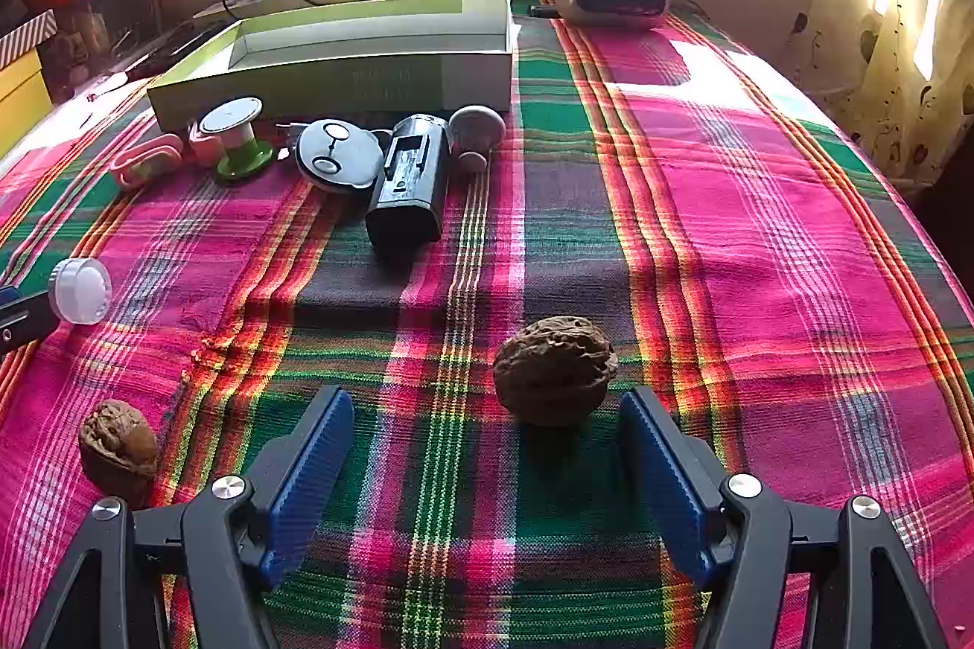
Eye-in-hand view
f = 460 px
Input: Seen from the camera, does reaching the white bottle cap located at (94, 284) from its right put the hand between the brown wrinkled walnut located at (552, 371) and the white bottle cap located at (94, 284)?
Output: yes
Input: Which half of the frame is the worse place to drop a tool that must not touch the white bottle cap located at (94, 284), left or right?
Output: left
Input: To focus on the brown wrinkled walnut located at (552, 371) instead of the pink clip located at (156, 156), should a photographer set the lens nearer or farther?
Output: nearer
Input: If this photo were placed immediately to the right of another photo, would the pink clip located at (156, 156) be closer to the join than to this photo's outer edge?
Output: yes
